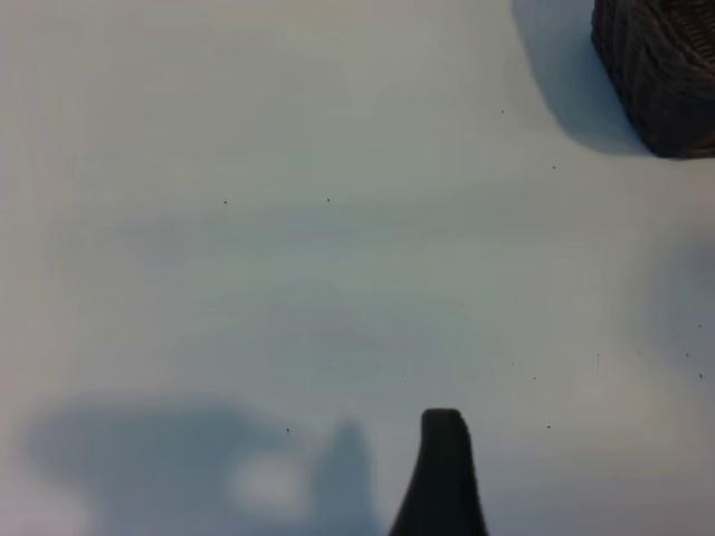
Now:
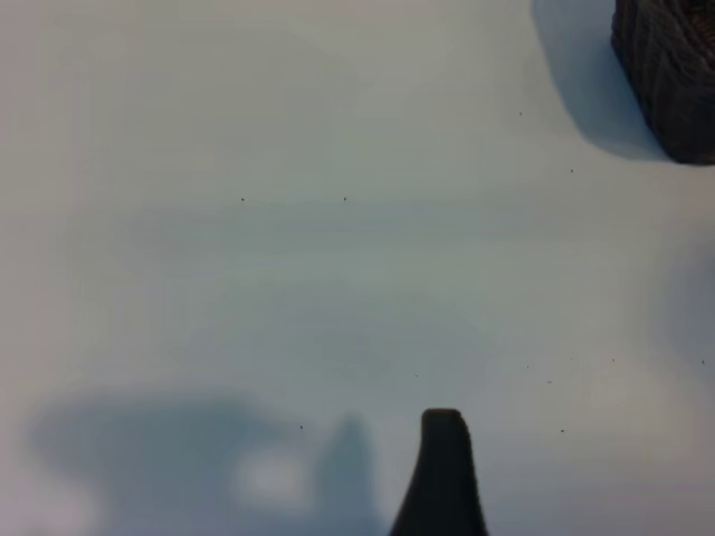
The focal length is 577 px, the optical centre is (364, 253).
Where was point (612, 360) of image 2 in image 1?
[602, 354]
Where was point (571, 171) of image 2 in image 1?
[555, 168]
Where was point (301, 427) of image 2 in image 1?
[295, 433]
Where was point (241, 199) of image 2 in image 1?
[227, 205]
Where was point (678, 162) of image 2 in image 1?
[660, 156]
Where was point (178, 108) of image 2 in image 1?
[159, 115]
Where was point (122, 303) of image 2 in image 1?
[109, 314]
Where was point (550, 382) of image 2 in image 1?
[542, 379]
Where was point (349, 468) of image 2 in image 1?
[345, 473]
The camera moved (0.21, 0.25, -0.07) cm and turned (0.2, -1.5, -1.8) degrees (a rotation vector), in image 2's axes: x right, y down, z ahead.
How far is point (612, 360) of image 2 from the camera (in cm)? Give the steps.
Same point in image 1: (602, 354)
Lens distortion: small
Without the rotation = (602, 354) rotated by (-0.2, 1.5, 1.8) degrees = (617, 365)
Parallax in x = 617 − 612 = 5 px, too small to triangulate
Depth by eye ≈ 28.0 cm
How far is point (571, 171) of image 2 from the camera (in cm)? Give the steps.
Same point in image 1: (555, 168)
Lens distortion: small
Without the rotation = (555, 168) rotated by (-0.2, 1.5, 1.8) degrees = (574, 176)
Parallax in y = 176 − 171 = 5 px, too small to triangulate
Depth by eye ≈ 33.5 cm
